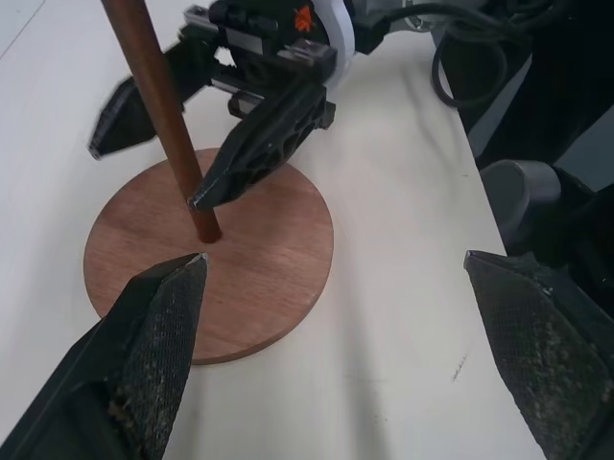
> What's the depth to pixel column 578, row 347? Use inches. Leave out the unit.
2.4
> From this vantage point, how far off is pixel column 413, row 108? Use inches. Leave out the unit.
11.4
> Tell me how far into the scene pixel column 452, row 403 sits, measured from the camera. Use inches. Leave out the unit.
7.0
